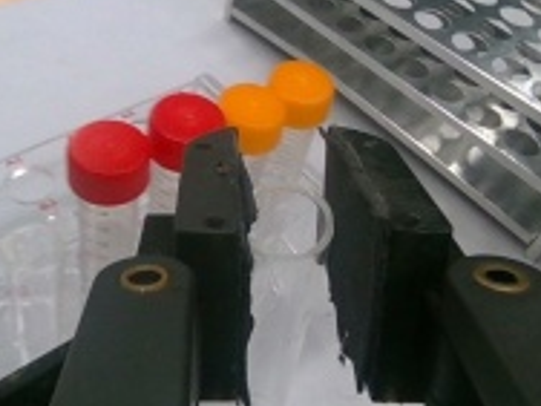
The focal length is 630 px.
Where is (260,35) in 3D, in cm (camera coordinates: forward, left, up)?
(41.4, 0.7, 11.2)

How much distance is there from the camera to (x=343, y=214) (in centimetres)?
9.9

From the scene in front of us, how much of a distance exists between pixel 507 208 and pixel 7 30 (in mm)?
305

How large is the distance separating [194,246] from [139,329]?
1.8 cm

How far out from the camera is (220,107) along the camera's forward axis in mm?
168

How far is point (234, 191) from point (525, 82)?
25.2 centimetres

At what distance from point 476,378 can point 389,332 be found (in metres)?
0.019

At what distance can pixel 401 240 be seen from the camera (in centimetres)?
8.0

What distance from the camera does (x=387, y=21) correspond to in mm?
327

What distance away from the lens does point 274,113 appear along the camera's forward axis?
0.180 meters

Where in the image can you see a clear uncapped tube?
(277, 315)

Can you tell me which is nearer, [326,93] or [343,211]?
[343,211]

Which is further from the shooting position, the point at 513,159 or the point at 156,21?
the point at 156,21

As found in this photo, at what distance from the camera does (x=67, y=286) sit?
19.0cm

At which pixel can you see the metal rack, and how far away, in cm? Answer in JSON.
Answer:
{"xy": [456, 44], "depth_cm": 31.6}

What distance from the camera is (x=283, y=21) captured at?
0.389 m

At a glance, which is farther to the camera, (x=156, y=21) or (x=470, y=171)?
(x=156, y=21)

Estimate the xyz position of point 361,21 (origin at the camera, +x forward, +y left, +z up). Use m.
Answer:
(0.353, -0.050, 0.102)

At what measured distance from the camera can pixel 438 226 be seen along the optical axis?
0.081m
